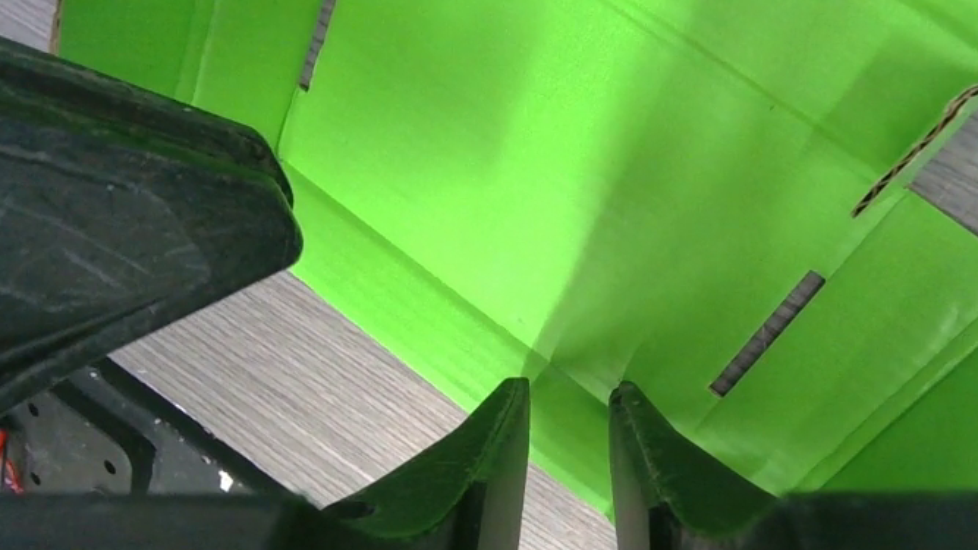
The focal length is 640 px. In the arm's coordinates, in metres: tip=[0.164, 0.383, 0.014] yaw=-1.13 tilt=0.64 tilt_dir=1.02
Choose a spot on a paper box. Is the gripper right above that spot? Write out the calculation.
Paper box: at (601, 145)
Spot straight below the gripper: (573, 387)
Error right in the image: about 0.007 m
Error up in the image: about 0.057 m
Image right, in the arm's axes = (cos(yaw), sin(yaw)) = (cos(-1.13), sin(-1.13)) = (0.427, -0.904)
Image up, in the arm's axes = (-sin(yaw), cos(yaw)) = (0.904, 0.427)
Move = error right * image right + error up * image up = 0.007 * (0.427, -0.904) + 0.057 * (0.904, 0.427) = (0.055, 0.018) m
Target = tip + move = (0.164, 0.383) + (0.055, 0.018) = (0.219, 0.401) m
Distance to move = sqrt(0.055^2 + 0.018^2) = 0.058 m
Lined up (within 0.02 m)? 0.058 >= 0.02, so no
